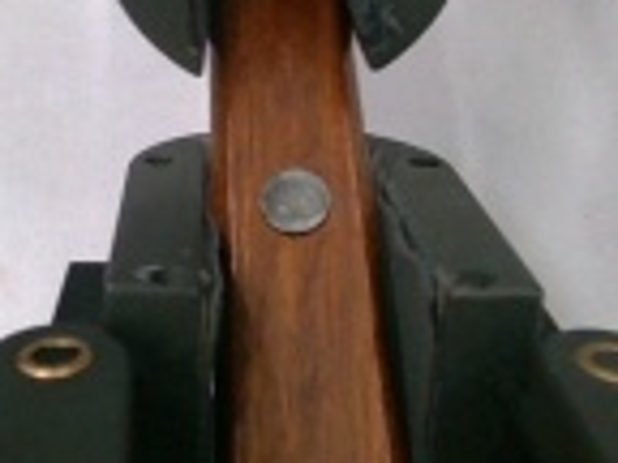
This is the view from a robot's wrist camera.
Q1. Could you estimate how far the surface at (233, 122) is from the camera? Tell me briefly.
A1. Approximately 7.1 cm.

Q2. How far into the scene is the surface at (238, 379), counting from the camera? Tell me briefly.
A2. Around 6.4 cm.

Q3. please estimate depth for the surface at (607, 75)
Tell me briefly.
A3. I'd estimate 14.1 cm.

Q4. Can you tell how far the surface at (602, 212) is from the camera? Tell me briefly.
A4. The depth is 13.4 cm.

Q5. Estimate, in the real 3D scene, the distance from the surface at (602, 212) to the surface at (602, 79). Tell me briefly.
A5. The distance is about 2.1 cm.

